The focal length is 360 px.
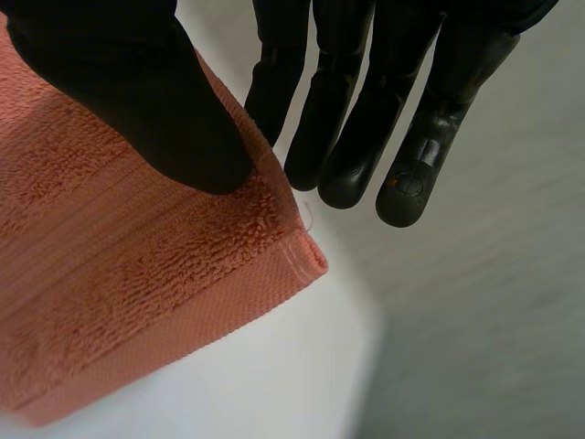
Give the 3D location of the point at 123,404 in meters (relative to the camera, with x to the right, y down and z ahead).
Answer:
(-0.117, 0.133, 0.253)

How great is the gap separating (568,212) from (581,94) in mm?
162

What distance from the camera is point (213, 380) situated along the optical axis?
1.045 feet

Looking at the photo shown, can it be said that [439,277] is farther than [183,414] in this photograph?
Yes

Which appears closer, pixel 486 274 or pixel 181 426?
pixel 181 426

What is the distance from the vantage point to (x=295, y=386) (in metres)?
0.40

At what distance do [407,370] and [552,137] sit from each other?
480 mm

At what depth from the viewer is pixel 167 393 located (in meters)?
0.28

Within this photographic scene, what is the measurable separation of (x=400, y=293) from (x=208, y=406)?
17.58 inches

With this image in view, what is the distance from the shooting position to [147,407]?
0.866 ft

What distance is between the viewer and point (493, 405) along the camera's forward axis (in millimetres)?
650

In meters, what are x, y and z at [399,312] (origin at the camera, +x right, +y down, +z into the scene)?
(0.206, 0.178, 0.670)

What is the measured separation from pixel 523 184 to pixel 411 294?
25.6 centimetres

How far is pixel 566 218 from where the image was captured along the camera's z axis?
1.695 ft

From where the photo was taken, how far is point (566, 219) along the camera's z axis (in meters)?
0.52

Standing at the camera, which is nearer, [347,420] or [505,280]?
[347,420]

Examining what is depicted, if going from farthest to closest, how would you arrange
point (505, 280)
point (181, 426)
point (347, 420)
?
point (505, 280)
point (347, 420)
point (181, 426)

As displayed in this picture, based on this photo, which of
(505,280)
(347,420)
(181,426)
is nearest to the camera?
(181,426)

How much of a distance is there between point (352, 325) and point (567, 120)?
0.42m

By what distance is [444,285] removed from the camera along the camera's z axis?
2.036 ft

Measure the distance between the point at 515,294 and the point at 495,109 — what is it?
297 mm

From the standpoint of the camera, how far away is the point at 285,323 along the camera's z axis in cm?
43.6

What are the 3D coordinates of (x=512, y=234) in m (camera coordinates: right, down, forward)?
(0.345, 0.028, 0.553)
